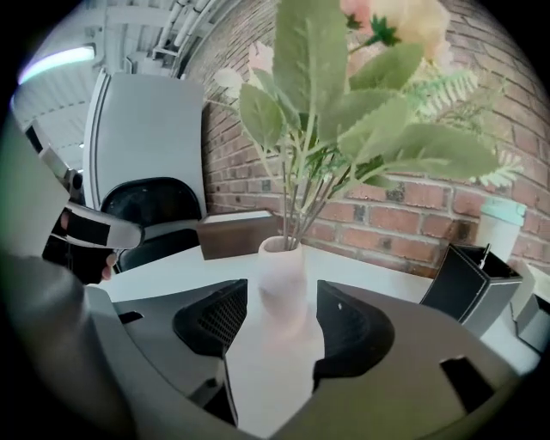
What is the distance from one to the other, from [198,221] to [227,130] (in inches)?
17.83

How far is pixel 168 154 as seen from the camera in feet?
1.444

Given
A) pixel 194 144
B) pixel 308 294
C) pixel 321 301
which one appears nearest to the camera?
pixel 321 301

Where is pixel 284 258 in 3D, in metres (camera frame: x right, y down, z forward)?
(0.004, 0.032, 0.102)

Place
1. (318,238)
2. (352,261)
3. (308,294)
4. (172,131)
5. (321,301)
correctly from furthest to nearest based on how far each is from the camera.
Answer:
1. (172,131)
2. (318,238)
3. (352,261)
4. (308,294)
5. (321,301)

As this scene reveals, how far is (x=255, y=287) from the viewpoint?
225 millimetres

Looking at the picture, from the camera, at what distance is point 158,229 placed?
17.29 inches

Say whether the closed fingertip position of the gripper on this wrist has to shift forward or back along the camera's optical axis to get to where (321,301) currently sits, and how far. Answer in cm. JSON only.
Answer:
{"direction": "back", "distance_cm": 2.2}

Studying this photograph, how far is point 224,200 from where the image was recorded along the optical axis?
2.054 feet

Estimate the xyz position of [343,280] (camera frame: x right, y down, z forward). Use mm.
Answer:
(126, 121, 226)

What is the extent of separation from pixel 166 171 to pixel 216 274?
53.1 cm

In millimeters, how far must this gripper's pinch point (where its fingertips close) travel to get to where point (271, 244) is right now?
33

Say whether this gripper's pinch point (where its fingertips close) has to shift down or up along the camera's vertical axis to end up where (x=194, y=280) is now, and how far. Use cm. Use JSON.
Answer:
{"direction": "down", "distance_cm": 7.7}

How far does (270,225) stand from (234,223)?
0.291ft

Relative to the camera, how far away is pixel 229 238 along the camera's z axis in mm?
303

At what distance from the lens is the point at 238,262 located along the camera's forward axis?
0.297 meters

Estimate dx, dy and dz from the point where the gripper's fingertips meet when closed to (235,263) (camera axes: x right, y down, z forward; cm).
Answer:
(-9.6, 5.3, 18.7)

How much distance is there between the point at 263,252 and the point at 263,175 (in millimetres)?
365

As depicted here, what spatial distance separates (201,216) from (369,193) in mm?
671

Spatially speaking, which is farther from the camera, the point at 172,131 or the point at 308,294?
the point at 172,131

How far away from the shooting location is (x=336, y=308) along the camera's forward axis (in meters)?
0.068

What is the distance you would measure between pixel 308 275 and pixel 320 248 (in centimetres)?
11.5

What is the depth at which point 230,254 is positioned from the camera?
0.315 meters

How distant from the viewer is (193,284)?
8.67 inches

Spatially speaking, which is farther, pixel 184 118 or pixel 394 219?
pixel 184 118

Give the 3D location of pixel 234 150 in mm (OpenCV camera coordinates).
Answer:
(-189, -289, 496)

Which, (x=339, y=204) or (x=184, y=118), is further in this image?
(x=184, y=118)
